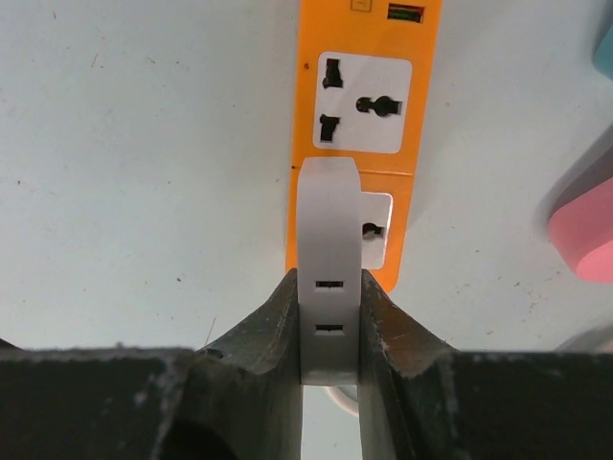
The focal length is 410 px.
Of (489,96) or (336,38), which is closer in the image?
(336,38)

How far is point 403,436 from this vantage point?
60mm

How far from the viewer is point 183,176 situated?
7.36 inches

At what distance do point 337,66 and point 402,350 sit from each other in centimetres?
10.6

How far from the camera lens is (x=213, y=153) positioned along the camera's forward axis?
0.605 feet

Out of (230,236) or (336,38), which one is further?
(230,236)

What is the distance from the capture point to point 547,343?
0.761 ft

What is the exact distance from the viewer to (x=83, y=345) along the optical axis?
214 mm

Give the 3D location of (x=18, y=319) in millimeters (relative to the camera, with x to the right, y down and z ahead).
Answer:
(-139, 44, 207)

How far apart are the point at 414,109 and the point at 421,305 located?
110 mm

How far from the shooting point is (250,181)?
18.9 centimetres

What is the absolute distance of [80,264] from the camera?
19.9 centimetres

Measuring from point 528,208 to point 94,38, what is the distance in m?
0.209

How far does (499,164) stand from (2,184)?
224mm

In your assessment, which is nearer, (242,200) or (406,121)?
(406,121)

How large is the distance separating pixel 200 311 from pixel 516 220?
167mm

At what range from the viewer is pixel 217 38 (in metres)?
0.168

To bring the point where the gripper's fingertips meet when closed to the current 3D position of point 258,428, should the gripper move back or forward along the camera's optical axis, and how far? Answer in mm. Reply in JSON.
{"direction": "back", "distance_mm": 87}

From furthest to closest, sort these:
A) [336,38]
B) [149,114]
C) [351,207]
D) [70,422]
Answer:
1. [149,114]
2. [336,38]
3. [351,207]
4. [70,422]

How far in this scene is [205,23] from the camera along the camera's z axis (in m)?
0.166

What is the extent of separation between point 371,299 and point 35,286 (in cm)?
17.1

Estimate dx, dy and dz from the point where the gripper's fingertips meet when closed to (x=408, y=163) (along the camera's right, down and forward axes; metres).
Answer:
(0.031, -0.043, 0.009)

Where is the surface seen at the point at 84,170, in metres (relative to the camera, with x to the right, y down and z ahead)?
(-0.096, -0.026, 0.184)

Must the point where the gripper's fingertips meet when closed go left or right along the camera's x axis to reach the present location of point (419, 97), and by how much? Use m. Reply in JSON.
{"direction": "right", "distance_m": 0.033}

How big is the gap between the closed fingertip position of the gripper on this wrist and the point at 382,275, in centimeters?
3.6

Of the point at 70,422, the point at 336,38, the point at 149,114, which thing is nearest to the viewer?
the point at 70,422

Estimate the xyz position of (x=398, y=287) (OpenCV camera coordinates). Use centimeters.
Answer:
(4.9, 3.0, 21.3)
